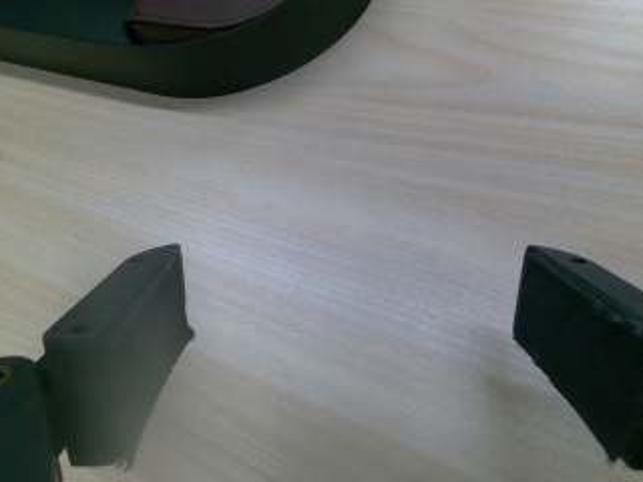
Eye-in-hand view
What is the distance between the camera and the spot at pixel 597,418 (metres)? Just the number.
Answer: 0.075
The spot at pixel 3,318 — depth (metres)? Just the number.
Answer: 0.163
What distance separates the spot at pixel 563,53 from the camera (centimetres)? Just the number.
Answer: 16.0
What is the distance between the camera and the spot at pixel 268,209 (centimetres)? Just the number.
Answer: 15.8
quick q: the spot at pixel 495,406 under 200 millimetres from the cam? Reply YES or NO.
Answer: YES
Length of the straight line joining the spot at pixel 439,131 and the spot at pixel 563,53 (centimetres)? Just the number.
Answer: 5.4
